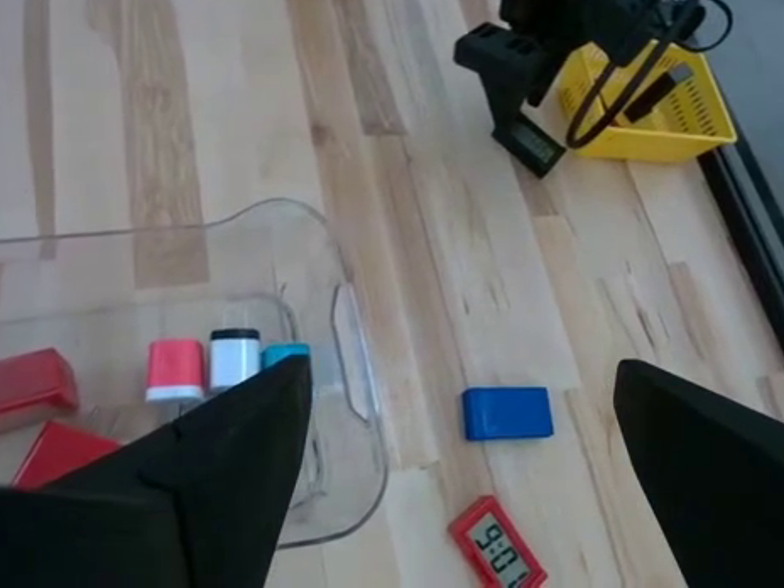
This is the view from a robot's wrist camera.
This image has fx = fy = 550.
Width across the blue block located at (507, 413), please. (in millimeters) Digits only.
36
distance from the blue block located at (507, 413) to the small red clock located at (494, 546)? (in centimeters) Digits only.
8.7
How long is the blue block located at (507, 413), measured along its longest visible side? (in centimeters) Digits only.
6.5
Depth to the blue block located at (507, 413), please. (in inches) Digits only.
15.1
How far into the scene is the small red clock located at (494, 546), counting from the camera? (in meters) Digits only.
0.351
